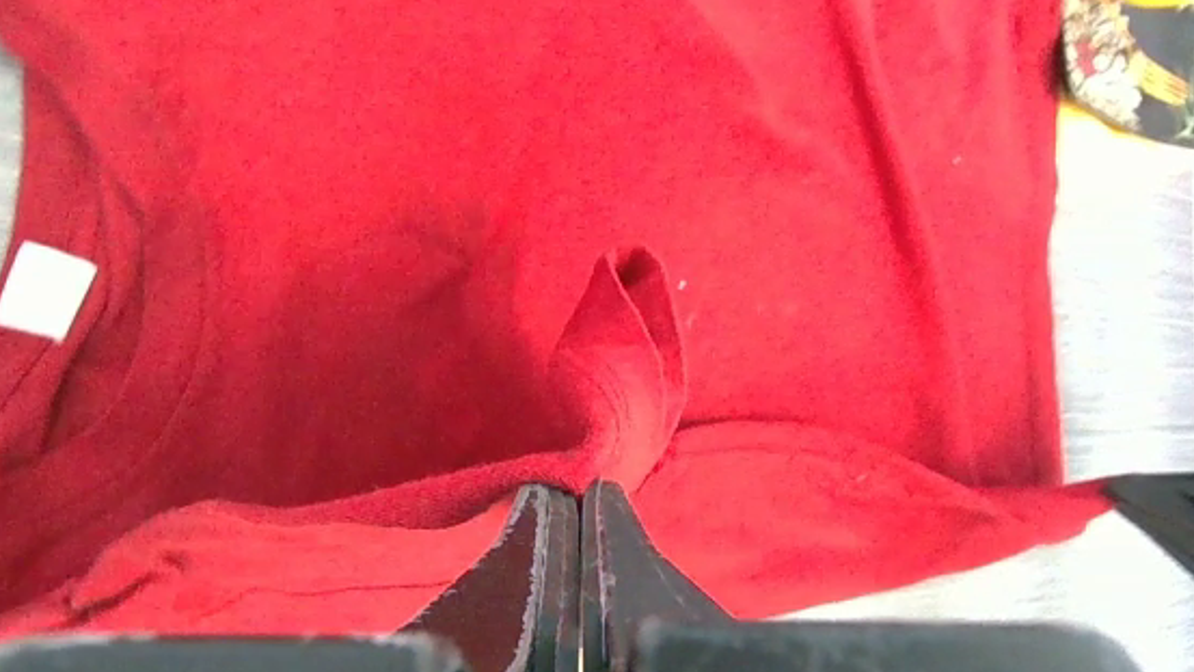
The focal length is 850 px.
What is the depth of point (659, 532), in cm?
37.7
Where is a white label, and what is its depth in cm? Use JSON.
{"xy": [48, 281], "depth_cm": 26.5}
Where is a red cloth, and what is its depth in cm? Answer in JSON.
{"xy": [471, 184], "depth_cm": 33.6}
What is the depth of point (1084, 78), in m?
0.566
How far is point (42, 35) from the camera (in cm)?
25.7
